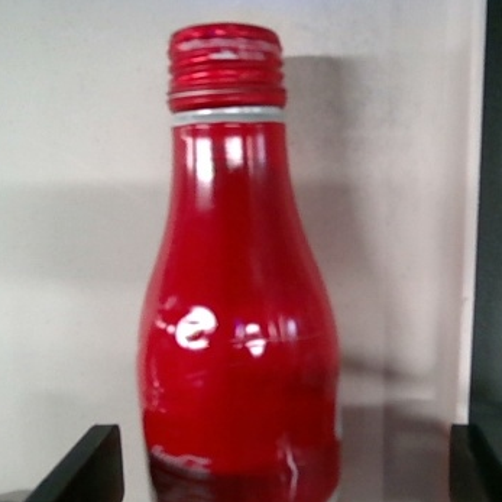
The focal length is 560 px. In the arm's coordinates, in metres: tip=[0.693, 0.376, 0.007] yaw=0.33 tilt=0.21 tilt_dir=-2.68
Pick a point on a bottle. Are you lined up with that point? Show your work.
Bottle: pixel (239, 337)
Where the gripper would land: (279, 435)
Offset right in the picture ~ -0.001 m
Offset up in the picture ~ 0.037 m
Picture right, in the arm's axes = (cos(yaw), sin(yaw)) = (cos(0.33), sin(0.33)) = (0.946, 0.324)
Picture up, in the arm's axes = (-sin(yaw), cos(yaw)) = (-0.324, 0.946)
Move = offset right * picture right + offset up * picture up = -0.001 * (0.946, 0.324) + 0.037 * (-0.324, 0.946) = (-0.013, 0.035) m
Goal = tip + move = (0.693, 0.376) + (-0.013, 0.035) = (0.680, 0.411) m
Length of the move = sqrt((-0.013)**2 + 0.035**2) = 0.037 m
Lined up (within 0.02 m)? 0.037 >= 0.02, so no
